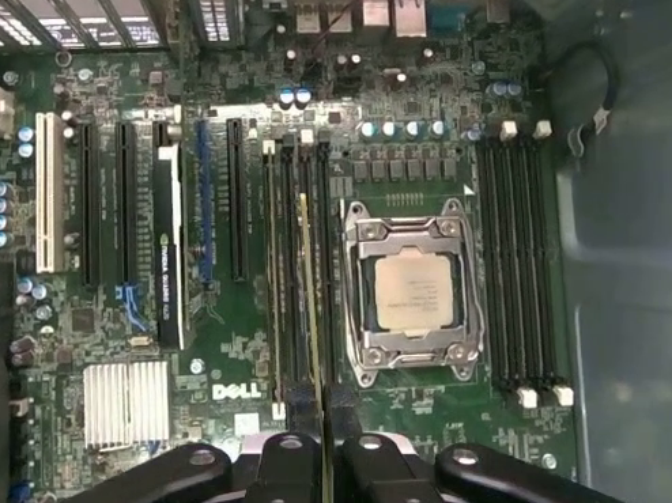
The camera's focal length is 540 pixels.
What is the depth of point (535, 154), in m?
0.313
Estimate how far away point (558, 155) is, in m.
0.317
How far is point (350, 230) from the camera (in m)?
0.305
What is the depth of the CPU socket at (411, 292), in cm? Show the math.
True size ≈ 8.3 cm
Edge pixels: (407, 217), (416, 366)
Apparent size = sqrt((416 - 407)^2 + (366 - 217)^2) = 149 px
Depth = focal length * true size / apparent size = 540 * 8.3 / 149 = 30.1 cm
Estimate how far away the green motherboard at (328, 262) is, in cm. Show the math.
True size ≈ 30.1 cm
Edge pixels: (21, 281), (557, 248)
Apparent size = sqrt((557 - 21)^2 + (281 - 248)^2) = 537 px
Depth = focal length * true size / apparent size = 540 * 30.1 / 537 = 30.3 cm
